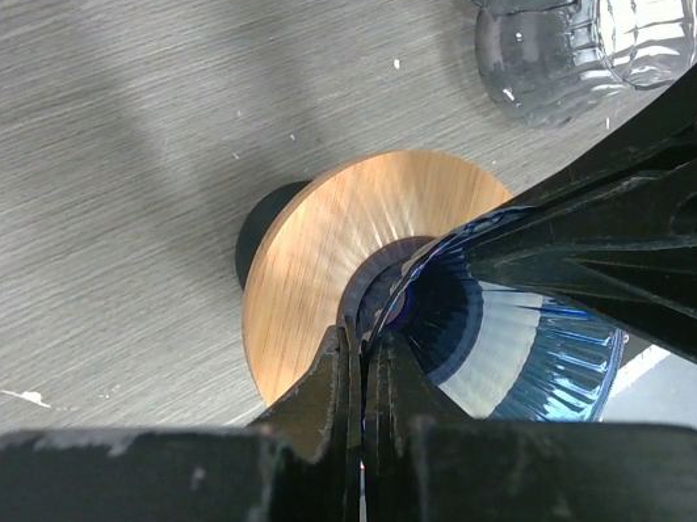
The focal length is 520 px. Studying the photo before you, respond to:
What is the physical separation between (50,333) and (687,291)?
28.5 cm

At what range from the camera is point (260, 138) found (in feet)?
0.968

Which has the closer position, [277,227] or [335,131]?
[277,227]

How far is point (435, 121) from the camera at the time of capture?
1.092 ft

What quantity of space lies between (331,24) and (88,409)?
0.255 meters

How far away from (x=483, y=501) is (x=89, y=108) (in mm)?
283

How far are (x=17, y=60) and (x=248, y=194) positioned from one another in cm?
12.2

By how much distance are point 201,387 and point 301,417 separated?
24.8 centimetres

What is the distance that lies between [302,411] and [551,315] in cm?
12.9

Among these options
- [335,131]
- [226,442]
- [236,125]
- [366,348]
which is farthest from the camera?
[335,131]

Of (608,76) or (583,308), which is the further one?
(608,76)

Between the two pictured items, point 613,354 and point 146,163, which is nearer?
point 613,354

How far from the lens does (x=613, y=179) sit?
12.0cm

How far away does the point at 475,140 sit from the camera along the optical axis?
347 mm

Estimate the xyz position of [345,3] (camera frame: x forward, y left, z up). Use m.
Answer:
(0.298, 0.001, 0.147)

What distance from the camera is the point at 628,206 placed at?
4.27 inches

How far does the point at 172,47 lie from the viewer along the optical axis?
271 mm

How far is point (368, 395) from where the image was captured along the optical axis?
0.093 metres

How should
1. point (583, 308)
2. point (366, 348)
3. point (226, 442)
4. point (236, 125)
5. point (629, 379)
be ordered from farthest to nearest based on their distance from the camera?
point (629, 379), point (236, 125), point (583, 308), point (366, 348), point (226, 442)

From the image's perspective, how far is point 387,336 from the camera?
12.8 centimetres

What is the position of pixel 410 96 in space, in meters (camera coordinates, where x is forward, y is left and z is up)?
(0.324, -0.039, 0.103)

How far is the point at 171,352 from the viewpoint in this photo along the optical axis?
299mm

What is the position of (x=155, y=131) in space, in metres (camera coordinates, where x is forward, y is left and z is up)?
(0.275, 0.100, 0.067)
